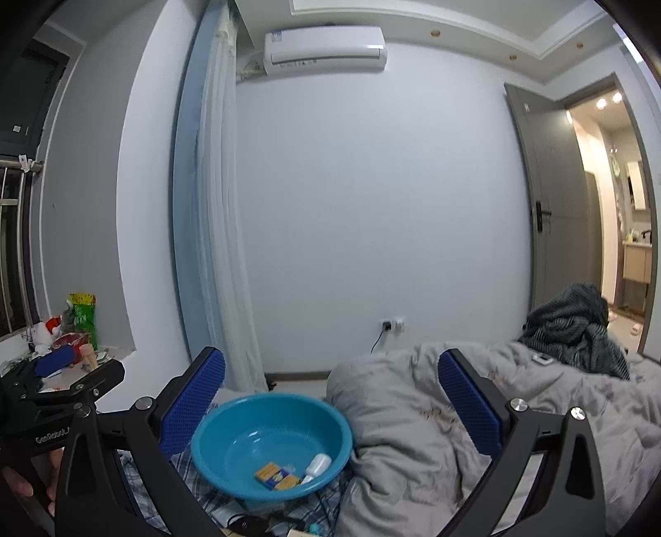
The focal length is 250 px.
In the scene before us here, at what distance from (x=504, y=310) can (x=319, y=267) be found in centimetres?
139.5

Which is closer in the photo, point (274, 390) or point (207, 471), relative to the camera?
point (207, 471)

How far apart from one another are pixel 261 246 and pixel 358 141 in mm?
884

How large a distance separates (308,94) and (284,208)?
805mm

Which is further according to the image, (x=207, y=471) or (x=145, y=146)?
(x=145, y=146)

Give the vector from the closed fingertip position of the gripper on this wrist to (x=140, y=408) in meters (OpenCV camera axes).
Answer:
(-0.063, 0.007, -0.072)

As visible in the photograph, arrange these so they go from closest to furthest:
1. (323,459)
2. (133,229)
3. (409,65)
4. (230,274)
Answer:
(323,459) < (133,229) < (230,274) < (409,65)

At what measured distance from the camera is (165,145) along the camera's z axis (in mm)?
823

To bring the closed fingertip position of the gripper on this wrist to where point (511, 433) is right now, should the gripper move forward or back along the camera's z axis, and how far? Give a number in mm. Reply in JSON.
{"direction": "back", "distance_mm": 80}

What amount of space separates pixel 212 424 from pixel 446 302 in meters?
1.51

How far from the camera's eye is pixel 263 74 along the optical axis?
131.8 centimetres

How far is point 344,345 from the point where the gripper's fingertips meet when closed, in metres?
1.52

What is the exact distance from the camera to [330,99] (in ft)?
4.47

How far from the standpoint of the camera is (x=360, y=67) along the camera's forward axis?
129.5 centimetres

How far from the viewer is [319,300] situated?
155.3 centimetres

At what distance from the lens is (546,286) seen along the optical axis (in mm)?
1408

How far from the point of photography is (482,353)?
0.54 m

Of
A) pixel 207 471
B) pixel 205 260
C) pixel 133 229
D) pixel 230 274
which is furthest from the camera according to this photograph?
pixel 230 274

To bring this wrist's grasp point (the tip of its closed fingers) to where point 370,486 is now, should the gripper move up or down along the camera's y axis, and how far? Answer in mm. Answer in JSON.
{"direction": "down", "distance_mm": 319}

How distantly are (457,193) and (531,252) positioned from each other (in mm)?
792

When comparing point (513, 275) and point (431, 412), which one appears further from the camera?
point (513, 275)

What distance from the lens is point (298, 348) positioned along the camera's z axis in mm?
1602

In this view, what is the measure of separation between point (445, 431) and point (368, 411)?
0.19m

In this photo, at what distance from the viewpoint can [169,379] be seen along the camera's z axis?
2.608ft

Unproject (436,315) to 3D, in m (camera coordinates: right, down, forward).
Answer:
(0.710, 0.262, 1.563)

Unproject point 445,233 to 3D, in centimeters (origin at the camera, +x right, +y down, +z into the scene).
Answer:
(73.6, -27.1, 148.4)

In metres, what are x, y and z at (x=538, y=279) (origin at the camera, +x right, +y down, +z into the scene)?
(1.550, 0.024, 1.417)
